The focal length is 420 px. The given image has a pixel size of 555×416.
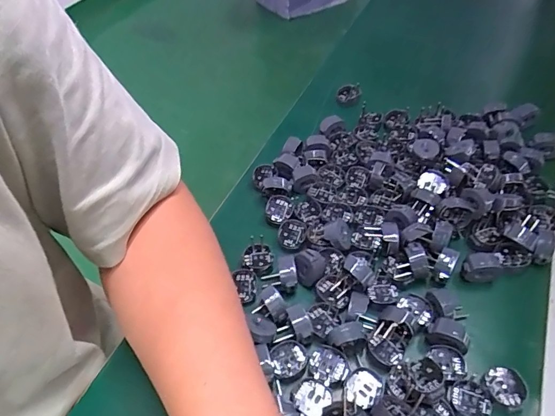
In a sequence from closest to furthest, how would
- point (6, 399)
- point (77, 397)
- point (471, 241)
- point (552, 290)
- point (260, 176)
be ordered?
point (6, 399) < point (77, 397) < point (552, 290) < point (471, 241) < point (260, 176)

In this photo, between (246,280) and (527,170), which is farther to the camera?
(527,170)

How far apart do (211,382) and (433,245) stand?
21.9 cm

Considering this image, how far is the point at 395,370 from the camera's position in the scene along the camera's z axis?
30.1cm

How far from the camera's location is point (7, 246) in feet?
0.712

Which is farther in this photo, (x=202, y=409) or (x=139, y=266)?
(x=139, y=266)

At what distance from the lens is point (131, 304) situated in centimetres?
29.9

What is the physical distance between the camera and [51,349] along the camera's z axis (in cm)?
26.1

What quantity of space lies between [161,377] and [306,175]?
224 mm

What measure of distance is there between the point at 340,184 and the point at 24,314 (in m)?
0.287

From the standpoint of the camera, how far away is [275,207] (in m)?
0.402

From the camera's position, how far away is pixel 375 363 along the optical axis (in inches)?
12.24

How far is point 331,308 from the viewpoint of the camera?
1.095ft

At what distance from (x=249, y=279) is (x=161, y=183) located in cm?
11.1

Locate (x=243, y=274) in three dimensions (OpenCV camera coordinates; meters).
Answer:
(-0.029, 0.056, 0.358)

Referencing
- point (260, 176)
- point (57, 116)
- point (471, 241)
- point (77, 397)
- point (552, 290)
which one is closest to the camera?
point (57, 116)

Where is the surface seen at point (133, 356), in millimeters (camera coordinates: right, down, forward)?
(-100, 103, 295)

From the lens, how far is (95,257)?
29.3cm

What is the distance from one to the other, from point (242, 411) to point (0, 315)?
0.450ft

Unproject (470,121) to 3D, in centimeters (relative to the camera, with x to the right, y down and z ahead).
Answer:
(20.7, -9.3, 45.3)

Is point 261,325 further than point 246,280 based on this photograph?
No

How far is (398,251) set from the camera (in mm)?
364

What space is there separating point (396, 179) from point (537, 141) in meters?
0.156
